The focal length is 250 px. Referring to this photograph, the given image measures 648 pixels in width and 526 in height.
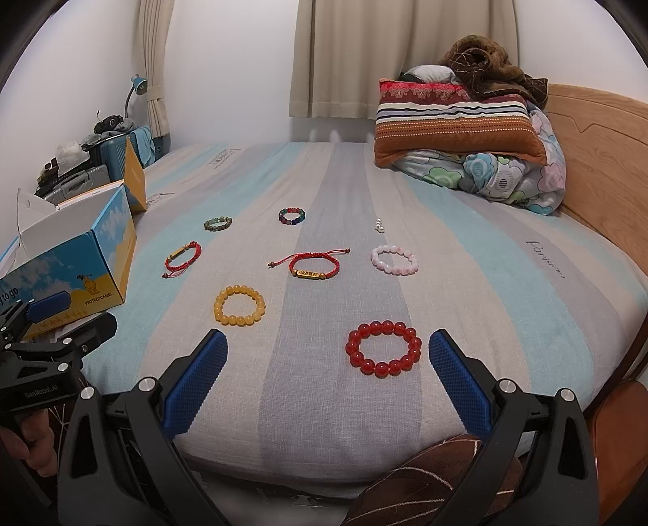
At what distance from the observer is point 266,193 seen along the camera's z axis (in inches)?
25.30

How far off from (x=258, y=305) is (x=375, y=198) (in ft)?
1.493

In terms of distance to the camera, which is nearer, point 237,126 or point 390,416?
point 390,416

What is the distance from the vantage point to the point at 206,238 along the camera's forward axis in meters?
0.407

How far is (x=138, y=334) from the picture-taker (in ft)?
0.748

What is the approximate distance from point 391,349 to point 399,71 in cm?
130.4

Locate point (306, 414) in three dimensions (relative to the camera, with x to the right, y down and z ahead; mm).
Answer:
(-21, 130, 186)

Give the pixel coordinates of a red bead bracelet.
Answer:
(383, 348)

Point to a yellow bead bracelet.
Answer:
(239,305)

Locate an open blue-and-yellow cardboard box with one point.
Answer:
(77, 266)

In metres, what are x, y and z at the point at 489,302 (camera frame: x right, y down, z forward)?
(0.220, 0.053, 0.294)

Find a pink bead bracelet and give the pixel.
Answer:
(394, 260)

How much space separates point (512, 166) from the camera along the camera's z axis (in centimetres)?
61.6

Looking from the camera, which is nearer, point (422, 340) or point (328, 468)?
point (328, 468)

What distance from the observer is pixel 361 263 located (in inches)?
14.35

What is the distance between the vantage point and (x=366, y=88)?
1.013m

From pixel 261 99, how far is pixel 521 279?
4.638 ft

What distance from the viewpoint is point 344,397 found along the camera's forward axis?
0.660 ft

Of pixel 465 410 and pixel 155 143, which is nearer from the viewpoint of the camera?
pixel 465 410

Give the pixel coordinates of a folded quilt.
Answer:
(465, 137)

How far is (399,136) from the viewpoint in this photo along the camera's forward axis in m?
0.825

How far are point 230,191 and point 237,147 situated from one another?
0.695 m

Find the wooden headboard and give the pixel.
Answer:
[599,161]
